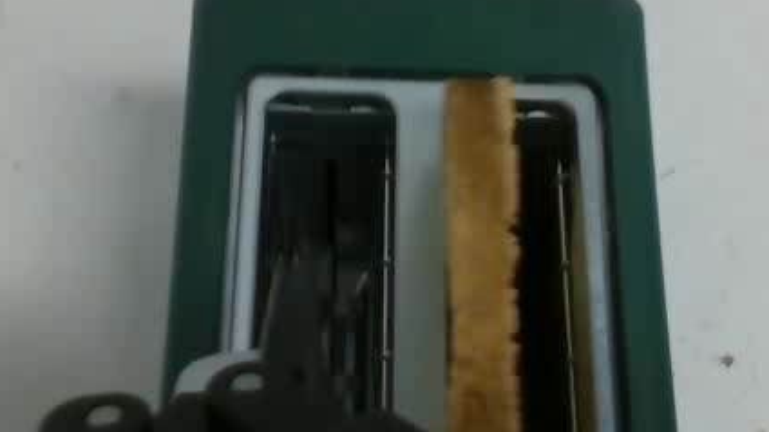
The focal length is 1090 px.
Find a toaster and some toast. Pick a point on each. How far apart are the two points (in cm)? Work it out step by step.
Toaster: pixel (417, 24), depth: about 30.9 cm
Toast: pixel (480, 216), depth: about 24.8 cm
Offset across the image: about 5.2 cm
Depth offset = 30.9 - 24.8 = 6.1 cm
Total distance = sqrt(offset across the image^2 + depth offset^2) = sqrt(5.2^2 + 6.1^2) = 8.0 cm
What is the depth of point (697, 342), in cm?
44.5
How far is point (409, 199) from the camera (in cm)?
28.9
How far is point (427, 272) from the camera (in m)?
0.282
